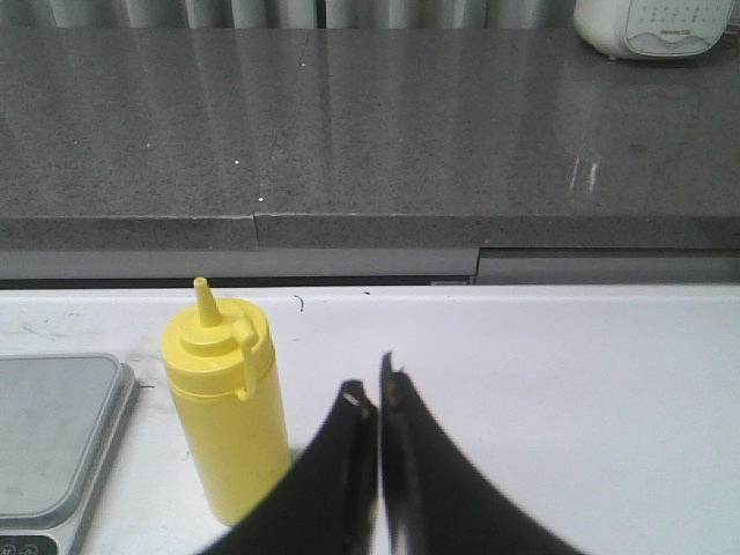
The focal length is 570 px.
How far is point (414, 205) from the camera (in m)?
0.552
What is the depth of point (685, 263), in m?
0.590
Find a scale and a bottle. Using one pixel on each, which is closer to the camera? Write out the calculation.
Scale: at (65, 405), depth ≈ 43.2 cm
Bottle: at (216, 343), depth ≈ 30.1 cm
Comparison: 30.1 < 43.2
Closer: bottle
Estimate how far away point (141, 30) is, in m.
1.016
